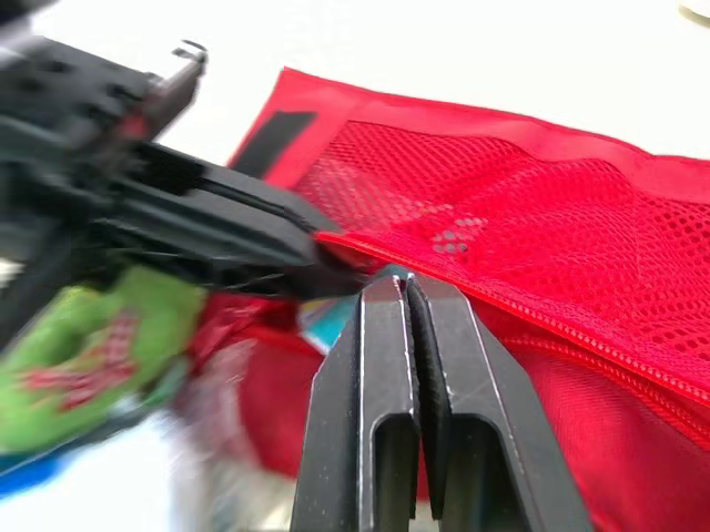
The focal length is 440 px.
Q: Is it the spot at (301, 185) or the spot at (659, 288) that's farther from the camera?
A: That would be the spot at (301, 185).
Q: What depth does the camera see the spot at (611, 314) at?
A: Close to 120 mm.
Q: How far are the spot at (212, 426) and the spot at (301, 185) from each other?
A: Close to 94 mm.
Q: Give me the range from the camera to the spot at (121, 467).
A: It's about 119 mm away.
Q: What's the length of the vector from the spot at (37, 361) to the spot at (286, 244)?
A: I'd say 81 mm.
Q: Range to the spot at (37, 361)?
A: Looks like 122 mm.
